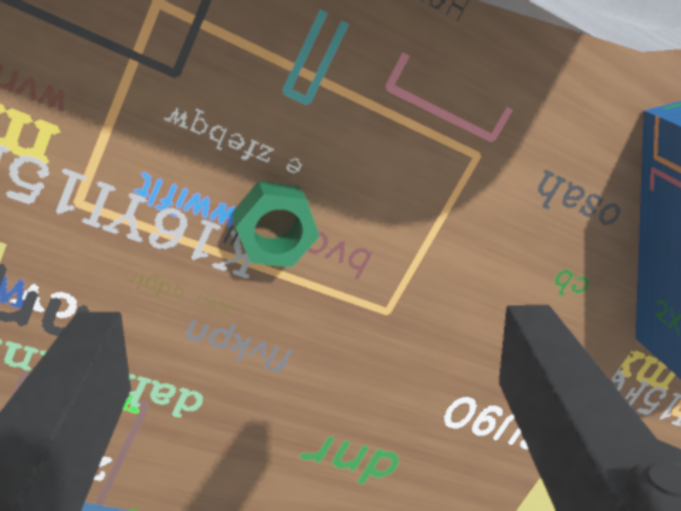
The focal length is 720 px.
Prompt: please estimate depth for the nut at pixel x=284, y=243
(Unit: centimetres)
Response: 19.0 cm

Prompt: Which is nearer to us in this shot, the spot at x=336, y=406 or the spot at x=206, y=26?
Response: the spot at x=206, y=26

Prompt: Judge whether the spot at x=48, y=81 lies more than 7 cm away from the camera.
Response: yes

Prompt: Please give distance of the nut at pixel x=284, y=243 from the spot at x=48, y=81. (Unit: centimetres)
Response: 6.9 cm

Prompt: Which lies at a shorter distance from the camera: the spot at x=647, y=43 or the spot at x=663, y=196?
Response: the spot at x=647, y=43

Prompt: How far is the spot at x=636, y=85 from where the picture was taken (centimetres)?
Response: 20.0 cm

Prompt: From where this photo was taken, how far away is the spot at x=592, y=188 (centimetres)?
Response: 21.2 cm

